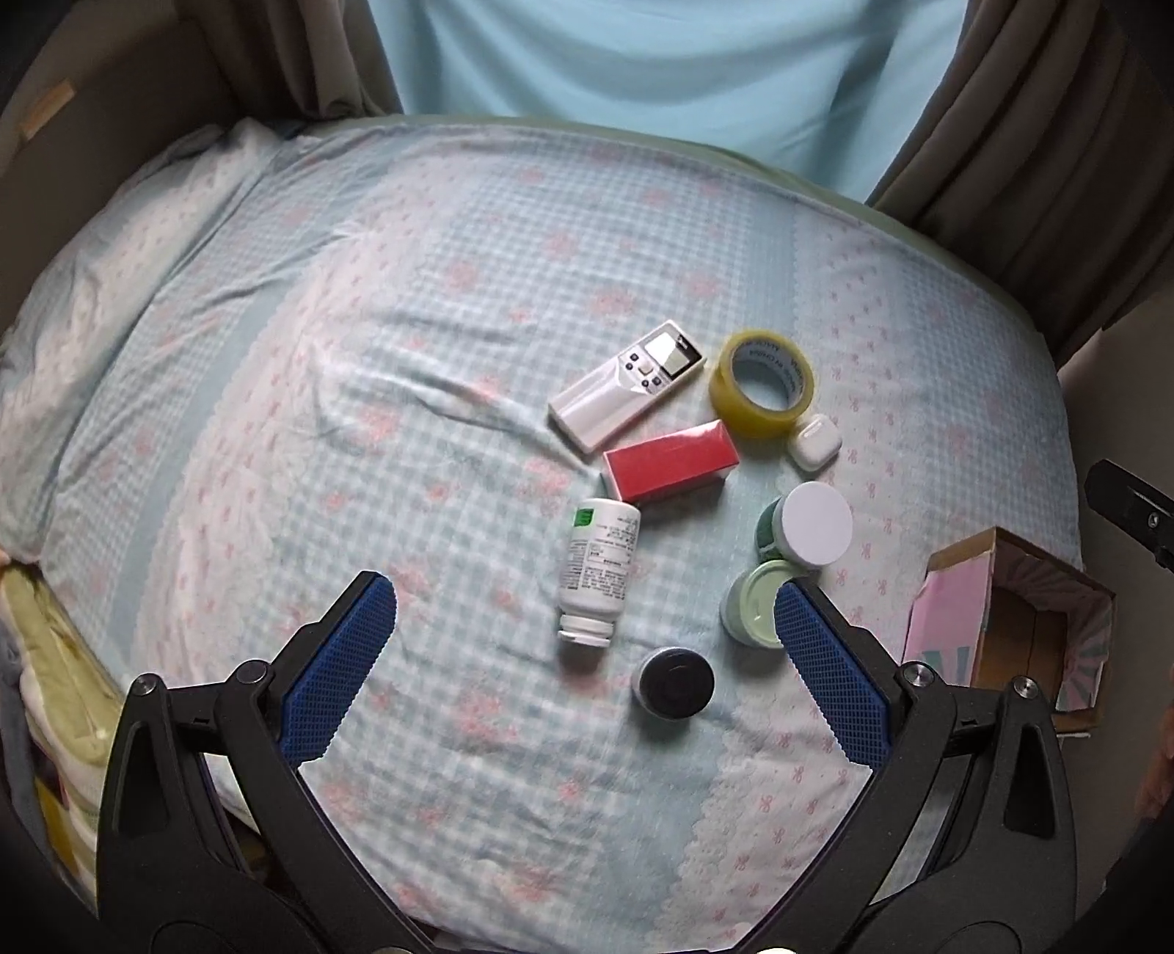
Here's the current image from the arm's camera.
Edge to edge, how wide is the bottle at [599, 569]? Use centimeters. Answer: 4.8cm
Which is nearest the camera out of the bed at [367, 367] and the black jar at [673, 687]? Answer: the black jar
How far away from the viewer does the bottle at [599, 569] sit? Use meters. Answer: 0.308m
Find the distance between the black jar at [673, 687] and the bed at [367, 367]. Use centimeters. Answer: 40.0cm
